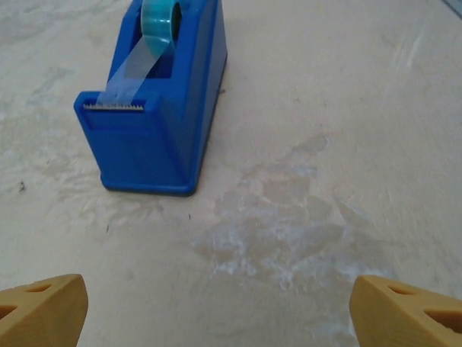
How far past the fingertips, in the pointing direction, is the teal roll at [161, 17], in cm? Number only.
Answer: 13.4
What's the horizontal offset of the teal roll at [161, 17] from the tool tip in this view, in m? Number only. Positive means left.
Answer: +0.035
